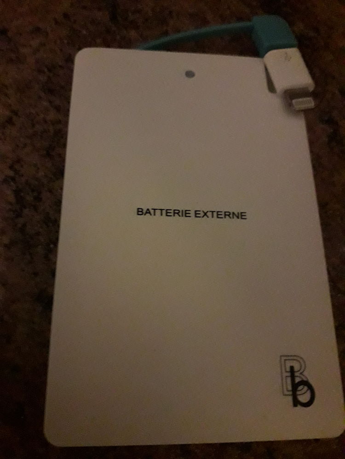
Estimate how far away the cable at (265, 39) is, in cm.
10.8
